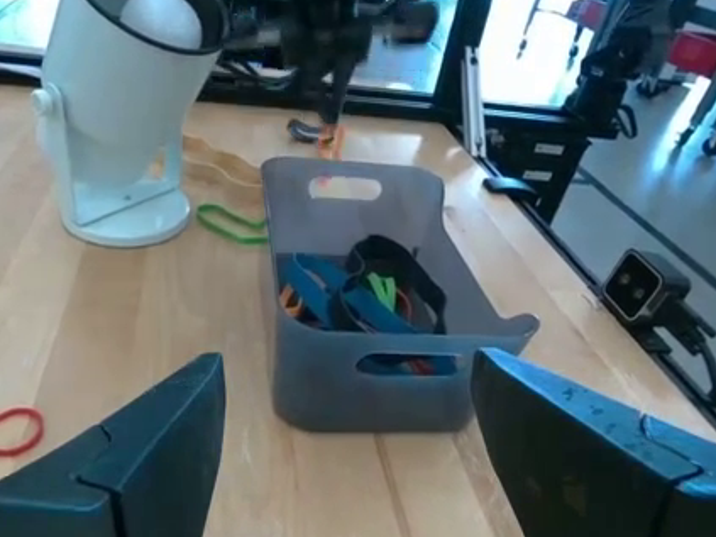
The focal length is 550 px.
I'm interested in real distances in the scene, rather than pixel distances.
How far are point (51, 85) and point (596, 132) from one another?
32.05 inches

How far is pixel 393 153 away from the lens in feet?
2.242

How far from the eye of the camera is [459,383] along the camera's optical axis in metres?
0.301

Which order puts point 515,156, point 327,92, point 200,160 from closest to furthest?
point 327,92, point 200,160, point 515,156

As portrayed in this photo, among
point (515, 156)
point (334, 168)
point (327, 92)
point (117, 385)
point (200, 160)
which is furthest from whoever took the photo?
point (515, 156)

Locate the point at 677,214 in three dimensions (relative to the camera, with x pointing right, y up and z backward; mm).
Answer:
(1711, 291, -3153)

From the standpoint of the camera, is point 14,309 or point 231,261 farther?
point 231,261

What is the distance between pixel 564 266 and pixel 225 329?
324 mm

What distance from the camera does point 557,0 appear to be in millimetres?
4129

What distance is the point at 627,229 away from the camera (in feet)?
9.432

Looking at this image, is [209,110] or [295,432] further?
[209,110]

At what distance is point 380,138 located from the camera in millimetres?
721

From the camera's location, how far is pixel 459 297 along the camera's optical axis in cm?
36.5

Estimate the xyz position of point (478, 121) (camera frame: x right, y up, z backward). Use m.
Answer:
(0.156, 0.194, -0.745)

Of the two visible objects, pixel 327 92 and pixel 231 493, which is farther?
pixel 327 92

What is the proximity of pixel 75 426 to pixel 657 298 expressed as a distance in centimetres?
41.4

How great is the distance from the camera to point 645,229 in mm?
2915

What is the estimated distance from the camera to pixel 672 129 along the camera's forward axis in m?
4.293

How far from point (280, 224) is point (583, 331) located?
9.87 inches

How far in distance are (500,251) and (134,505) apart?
1.630 ft

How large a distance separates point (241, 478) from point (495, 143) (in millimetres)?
723

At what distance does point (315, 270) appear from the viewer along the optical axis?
41.1 cm

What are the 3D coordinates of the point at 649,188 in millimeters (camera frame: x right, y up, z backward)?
(1677, 462, -3382)
